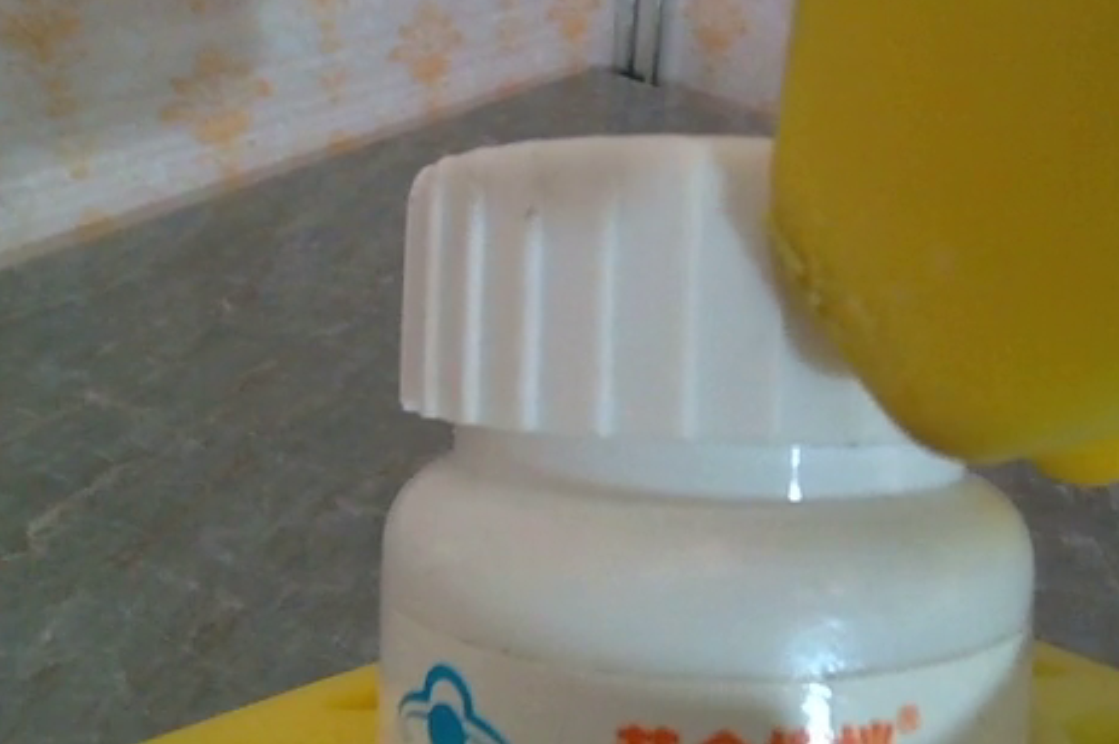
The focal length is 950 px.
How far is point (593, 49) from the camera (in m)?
0.719
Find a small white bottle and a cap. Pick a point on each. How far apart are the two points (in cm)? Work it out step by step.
Small white bottle: at (706, 626), depth ≈ 5.2 cm
Cap: at (593, 293), depth ≈ 5.3 cm
Gap across the image ≈ 1.9 cm
Depth gap = 5.3 - 5.2 = 0.1 cm
Straight-line distance = √(gap across the image² + depth gap²) = √(1.9² + 0.1²) = 1.9 cm
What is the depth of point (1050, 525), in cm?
32.6
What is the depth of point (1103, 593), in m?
0.300
